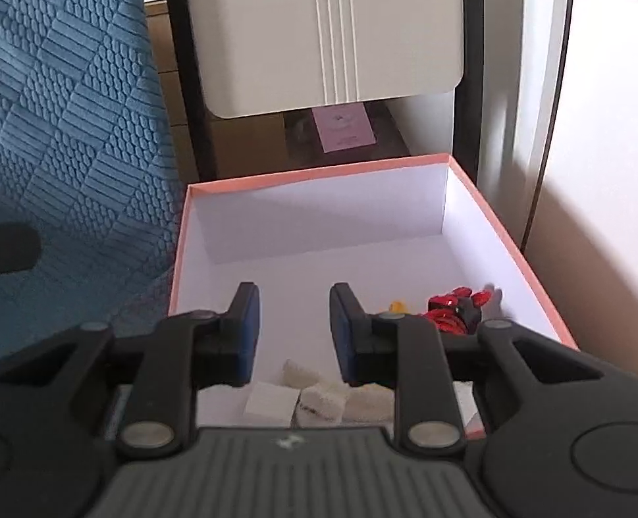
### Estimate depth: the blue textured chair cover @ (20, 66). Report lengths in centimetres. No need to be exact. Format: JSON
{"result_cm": 40}

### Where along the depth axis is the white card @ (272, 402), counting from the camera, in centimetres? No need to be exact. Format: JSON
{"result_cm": 41}

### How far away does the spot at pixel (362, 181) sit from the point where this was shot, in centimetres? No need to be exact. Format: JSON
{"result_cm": 53}

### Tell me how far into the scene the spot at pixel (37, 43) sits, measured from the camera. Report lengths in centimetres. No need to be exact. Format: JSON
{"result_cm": 39}

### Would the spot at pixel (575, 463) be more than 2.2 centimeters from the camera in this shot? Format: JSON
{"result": true}

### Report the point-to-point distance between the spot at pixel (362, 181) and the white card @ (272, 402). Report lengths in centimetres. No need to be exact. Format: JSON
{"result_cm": 25}

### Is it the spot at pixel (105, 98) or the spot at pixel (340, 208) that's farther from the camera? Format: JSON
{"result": "spot at pixel (340, 208)"}

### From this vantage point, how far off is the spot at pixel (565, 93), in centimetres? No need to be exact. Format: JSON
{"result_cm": 47}

